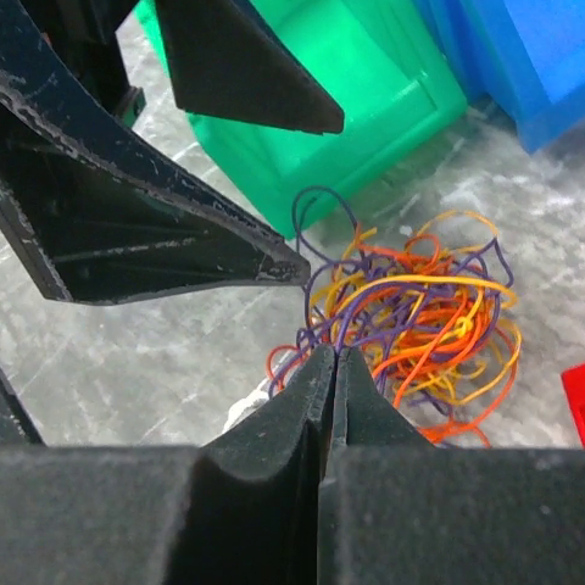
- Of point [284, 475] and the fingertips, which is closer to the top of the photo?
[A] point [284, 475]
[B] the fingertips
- [B] the fingertips
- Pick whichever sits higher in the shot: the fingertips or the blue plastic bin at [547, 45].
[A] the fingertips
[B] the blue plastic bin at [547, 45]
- [B] the blue plastic bin at [547, 45]
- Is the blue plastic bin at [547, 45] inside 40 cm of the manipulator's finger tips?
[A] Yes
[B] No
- [A] Yes
